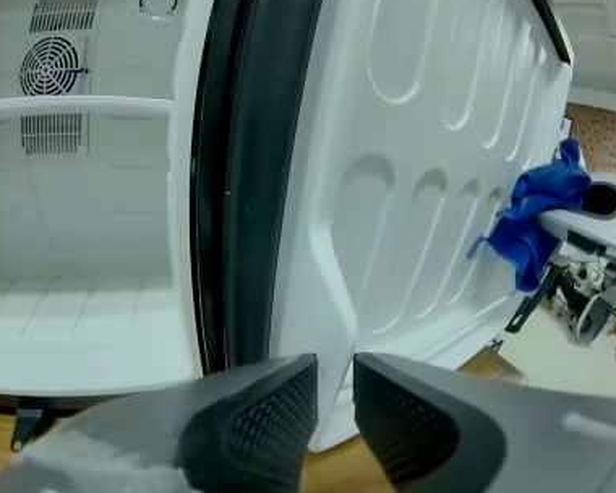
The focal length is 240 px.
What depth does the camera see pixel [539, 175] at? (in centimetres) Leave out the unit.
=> 17.5
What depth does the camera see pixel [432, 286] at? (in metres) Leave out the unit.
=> 0.220
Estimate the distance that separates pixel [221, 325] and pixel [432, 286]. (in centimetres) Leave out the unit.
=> 18.9
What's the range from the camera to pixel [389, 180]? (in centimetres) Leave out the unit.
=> 13.9
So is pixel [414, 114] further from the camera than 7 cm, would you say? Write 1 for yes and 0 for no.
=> 1
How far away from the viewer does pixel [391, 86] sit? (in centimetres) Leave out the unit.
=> 11.0
